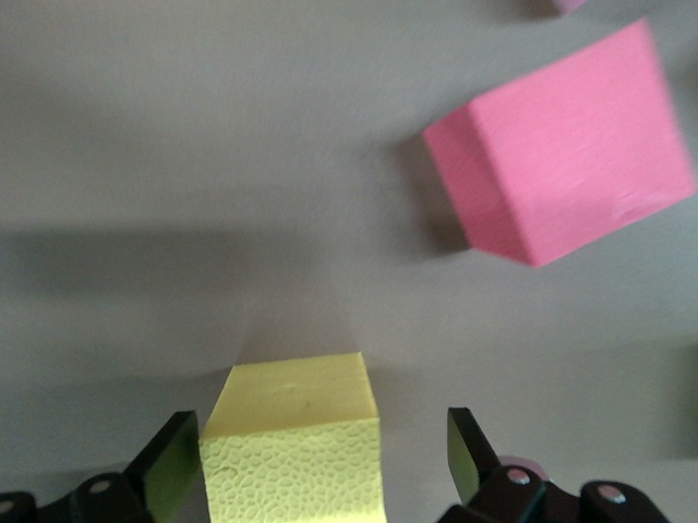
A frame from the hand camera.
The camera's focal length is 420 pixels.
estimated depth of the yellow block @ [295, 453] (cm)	13
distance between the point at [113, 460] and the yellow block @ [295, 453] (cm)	12
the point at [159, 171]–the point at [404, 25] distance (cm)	12
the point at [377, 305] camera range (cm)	20
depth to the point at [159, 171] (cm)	18
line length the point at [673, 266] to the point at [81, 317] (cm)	28
